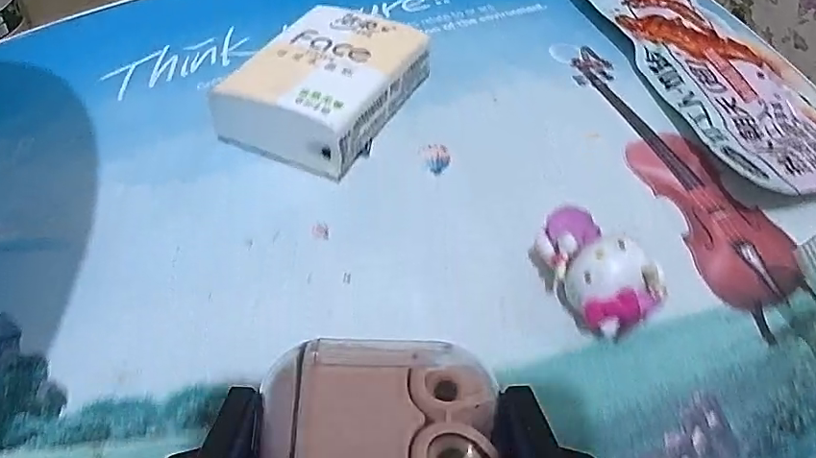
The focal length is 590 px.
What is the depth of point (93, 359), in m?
0.14
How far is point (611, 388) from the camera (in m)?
0.13
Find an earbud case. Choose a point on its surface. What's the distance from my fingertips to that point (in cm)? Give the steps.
Where the fingertips would meet: pixel (379, 403), depth ≈ 13.1 cm
Earbud case: pixel (378, 444), depth ≈ 9.6 cm
Ahead = object depth - fingertip depth = 9.6 - 13.1 = -3.5 cm
Right of the fingertips ≈ 0.0 cm
Down from the fingertips ≈ -0.2 cm
Distance = √(ahead² + right² + down²) = √((-3.5)² + 0.0² + (-0.2)²) = 3.5 cm
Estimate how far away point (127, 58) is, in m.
0.22
